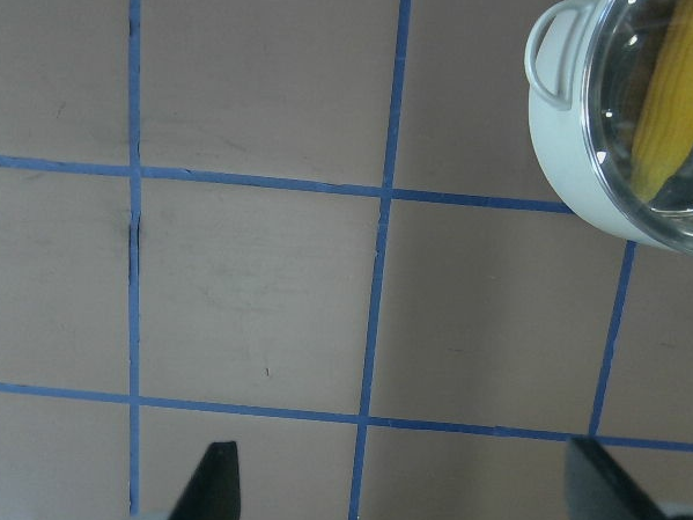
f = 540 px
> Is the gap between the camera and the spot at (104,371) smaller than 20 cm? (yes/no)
no
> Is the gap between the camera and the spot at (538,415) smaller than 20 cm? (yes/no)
no
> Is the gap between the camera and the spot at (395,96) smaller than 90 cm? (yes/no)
yes
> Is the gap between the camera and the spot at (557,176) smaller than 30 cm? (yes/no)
no
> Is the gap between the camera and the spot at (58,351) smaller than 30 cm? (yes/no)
no
